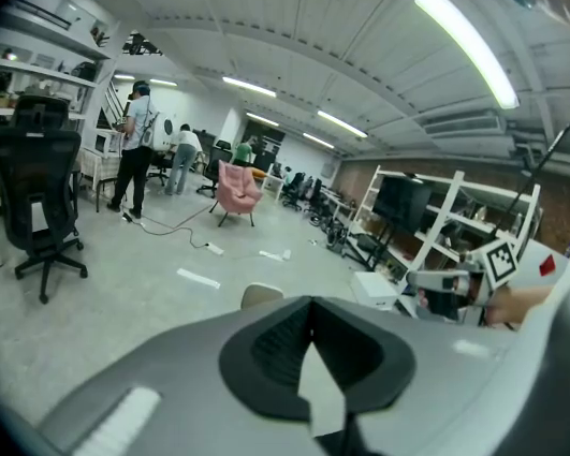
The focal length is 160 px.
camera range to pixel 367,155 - 471.2 cm
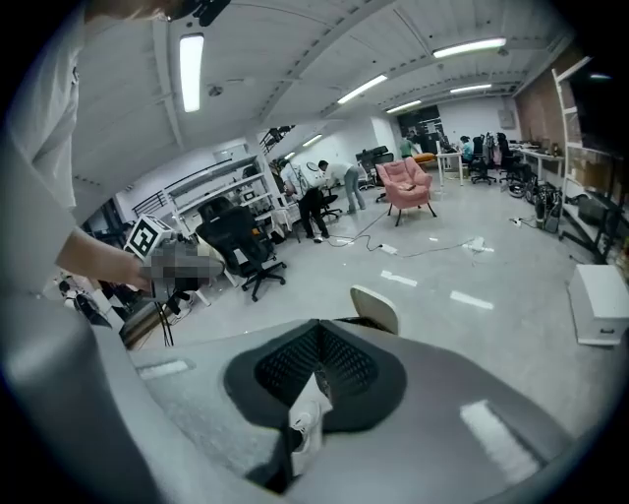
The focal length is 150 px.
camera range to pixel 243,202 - 270.0 cm
